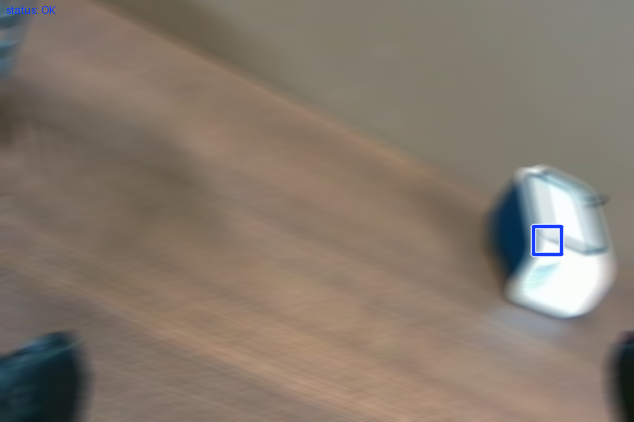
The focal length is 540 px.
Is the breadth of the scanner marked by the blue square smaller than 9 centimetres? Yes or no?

No.

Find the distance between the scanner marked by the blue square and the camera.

47.7 centimetres.

